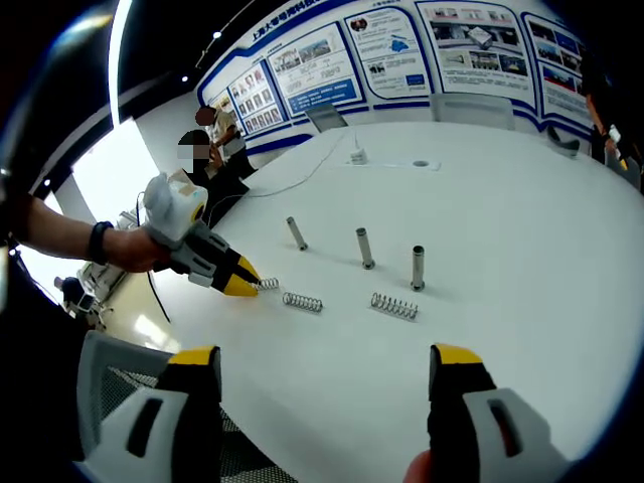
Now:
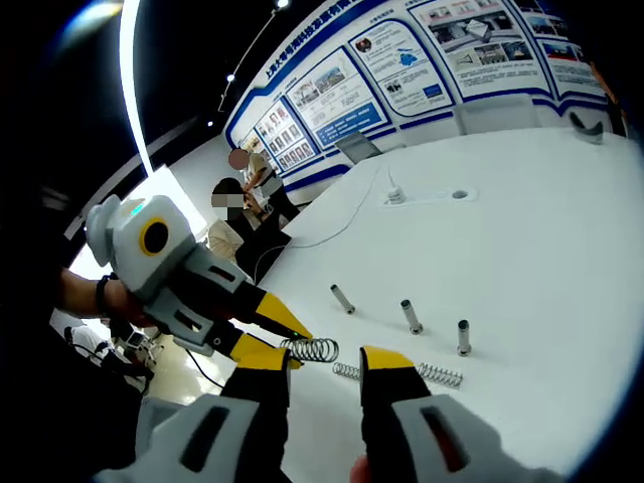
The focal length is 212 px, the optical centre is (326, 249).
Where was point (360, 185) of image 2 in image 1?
[324, 147]
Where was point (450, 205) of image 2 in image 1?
[411, 171]
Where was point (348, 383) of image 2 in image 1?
[299, 313]
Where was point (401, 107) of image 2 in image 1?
[380, 88]
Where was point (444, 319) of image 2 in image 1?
[396, 256]
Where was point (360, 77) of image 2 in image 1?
[346, 54]
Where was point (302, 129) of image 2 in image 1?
[275, 94]
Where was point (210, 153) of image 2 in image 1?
[178, 109]
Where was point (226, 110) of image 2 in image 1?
[204, 67]
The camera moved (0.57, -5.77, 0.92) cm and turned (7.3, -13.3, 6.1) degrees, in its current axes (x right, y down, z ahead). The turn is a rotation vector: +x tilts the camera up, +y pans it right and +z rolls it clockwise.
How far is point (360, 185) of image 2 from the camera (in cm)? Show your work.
In image 1: (324, 147)
Lens distortion: too large to triangulate
Estimated depth: about 80.7 cm
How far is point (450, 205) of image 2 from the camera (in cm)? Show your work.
In image 1: (411, 171)
Lens distortion: too large to triangulate
Estimated depth: about 39.5 cm
